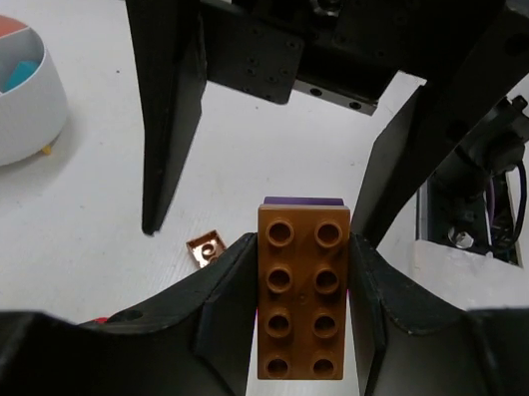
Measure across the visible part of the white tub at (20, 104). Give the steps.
True size ≈ 12.8 cm
Edge pixels: (31, 28), (31, 155)
Size in pixels = 155 - 28 = 127 px
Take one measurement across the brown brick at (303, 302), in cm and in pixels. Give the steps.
True size ≈ 6.5 cm
Edge pixels: (303, 198), (303, 379)
Size in pixels = 379 - 198 = 181 px
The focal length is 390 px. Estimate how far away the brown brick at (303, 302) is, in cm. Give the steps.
Depth = focal length × true size / size in pixels = 390 × 6.5 / 181 = 14.0 cm
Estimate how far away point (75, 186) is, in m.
0.404
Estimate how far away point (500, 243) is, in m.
0.461
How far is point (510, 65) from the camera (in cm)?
11.8
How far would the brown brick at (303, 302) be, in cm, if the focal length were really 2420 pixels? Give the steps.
Depth = focal length × true size / size in pixels = 2420 × 6.5 / 181 = 86.9 cm
